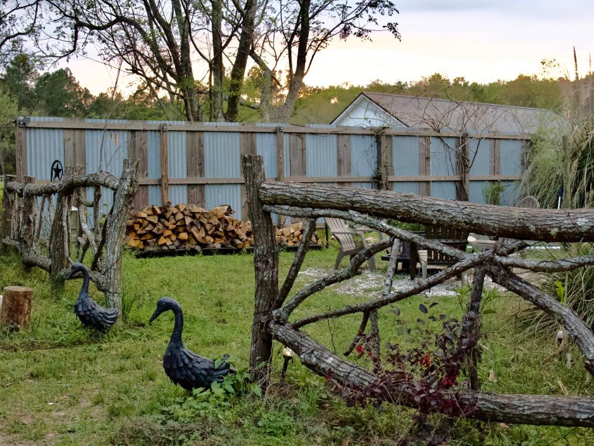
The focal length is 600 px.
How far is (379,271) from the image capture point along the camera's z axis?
9102mm

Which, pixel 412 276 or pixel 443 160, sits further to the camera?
pixel 443 160

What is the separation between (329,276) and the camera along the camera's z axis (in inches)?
131

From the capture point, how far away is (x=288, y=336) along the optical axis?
3354 millimetres

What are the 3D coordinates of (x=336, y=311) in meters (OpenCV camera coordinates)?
(0.21, 0.47, 3.15)

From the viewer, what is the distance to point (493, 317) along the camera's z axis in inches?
207

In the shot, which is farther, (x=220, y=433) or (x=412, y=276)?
(x=412, y=276)

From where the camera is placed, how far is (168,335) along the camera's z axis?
18.0 ft

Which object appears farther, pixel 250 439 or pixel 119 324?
pixel 119 324

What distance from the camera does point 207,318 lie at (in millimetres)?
6055

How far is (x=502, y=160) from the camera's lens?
1566cm

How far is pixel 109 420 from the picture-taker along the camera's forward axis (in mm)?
3488

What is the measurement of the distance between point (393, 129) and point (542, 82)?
722cm

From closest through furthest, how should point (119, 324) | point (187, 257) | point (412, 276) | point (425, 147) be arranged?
point (119, 324)
point (412, 276)
point (187, 257)
point (425, 147)

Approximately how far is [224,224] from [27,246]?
12.2 feet

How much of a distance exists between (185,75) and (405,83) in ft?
27.6

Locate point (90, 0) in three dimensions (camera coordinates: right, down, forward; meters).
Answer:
(-5.33, -5.73, 15.38)

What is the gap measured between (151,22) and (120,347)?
44.0ft

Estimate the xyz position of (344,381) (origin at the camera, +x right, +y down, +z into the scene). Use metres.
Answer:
(0.24, 0.79, 2.97)

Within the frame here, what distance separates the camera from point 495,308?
5191mm

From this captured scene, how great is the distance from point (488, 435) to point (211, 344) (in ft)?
9.15

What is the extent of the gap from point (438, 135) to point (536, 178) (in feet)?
14.5

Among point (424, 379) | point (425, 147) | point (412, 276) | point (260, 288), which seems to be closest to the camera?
point (424, 379)
